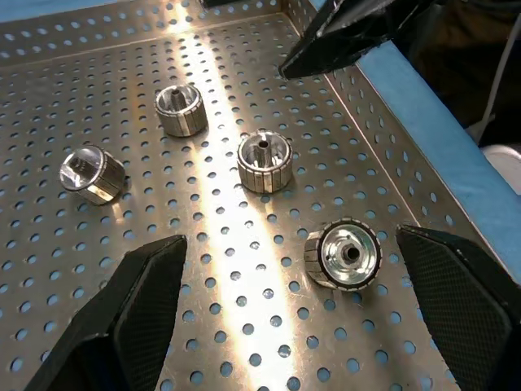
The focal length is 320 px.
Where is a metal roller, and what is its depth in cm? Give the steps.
Location: (264, 154)
Endpoints: (264, 131), (264, 192)
Apparent span = 192 - 131 = 61 px
True span ≈ 3.9 cm
Distance from the camera = focal length · true span / apparent span = 320 · 3.9 / 61 = 20.5 cm
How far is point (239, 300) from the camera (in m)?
0.18
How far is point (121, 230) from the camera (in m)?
0.20
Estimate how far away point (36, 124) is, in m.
0.26
